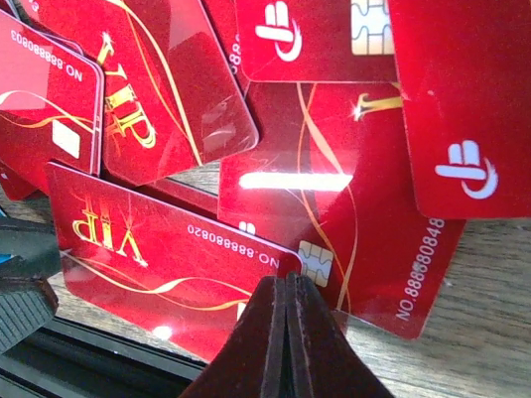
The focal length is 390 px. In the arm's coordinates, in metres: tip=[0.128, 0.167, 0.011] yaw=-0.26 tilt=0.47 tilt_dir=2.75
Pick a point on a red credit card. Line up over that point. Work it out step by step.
Red credit card: pixel (324, 189)
Going straight down, the gripper lands at: (289, 294)
Offset right in the image ≈ 0.007 m
Offset up in the image ≈ 0.031 m
Image right, in the arm's axes = (cos(yaw), sin(yaw)) = (cos(-0.26), sin(-0.26)) = (0.966, -0.257)
Image up, in the arm's axes = (-sin(yaw), cos(yaw)) = (0.257, 0.966)
Move = offset right · image right + offset up · image up = 0.007 · (0.966, -0.257) + 0.031 · (0.257, 0.966) = (0.015, 0.028) m
Goal = tip + move = (0.128, 0.167) + (0.015, 0.028) = (0.143, 0.195) m
Distance to move = √(0.015² + 0.028²) = 0.032 m
Already lined up (within 0.02 m)? 0.032 ≥ 0.02, so no
